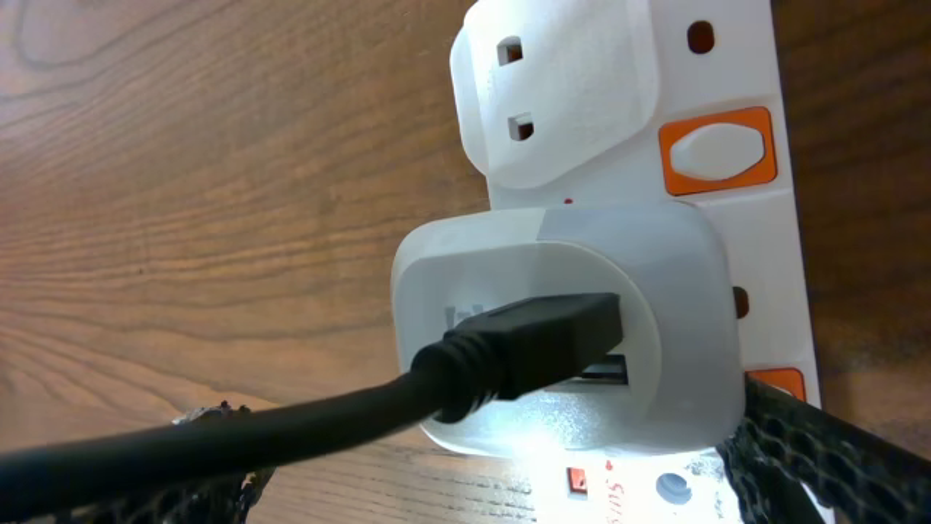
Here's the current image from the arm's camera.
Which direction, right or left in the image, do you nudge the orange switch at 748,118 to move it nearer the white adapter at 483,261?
Left.
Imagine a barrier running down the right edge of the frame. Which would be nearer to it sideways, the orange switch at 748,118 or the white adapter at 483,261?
The orange switch.
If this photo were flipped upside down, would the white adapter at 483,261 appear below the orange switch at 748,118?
No.
